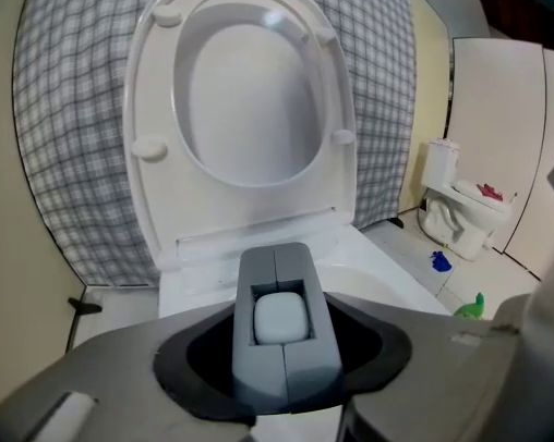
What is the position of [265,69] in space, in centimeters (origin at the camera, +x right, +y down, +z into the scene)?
(-1.8, -25.9, 21.5)

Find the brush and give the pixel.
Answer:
[279,317]

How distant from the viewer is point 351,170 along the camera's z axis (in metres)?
0.289

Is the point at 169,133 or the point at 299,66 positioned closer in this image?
the point at 169,133

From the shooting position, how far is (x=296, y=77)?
0.237m

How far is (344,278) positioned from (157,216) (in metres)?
0.300

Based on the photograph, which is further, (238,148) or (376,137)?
(376,137)

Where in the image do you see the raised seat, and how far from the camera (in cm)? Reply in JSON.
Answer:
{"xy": [156, 124], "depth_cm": 15.0}

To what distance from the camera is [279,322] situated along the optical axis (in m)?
0.081

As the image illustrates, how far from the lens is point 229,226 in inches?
9.68

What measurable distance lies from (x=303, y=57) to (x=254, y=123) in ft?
0.510

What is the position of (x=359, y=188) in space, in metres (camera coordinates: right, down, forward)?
(0.418, -0.159, 0.775)

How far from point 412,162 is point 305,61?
115.8cm

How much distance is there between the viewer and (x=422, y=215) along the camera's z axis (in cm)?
106.1

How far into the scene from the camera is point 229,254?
0.238 m

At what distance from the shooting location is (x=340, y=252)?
27.5 centimetres

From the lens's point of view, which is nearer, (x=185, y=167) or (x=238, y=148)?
(x=185, y=167)

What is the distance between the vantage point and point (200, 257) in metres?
0.223

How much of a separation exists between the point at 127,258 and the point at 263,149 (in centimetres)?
64.7
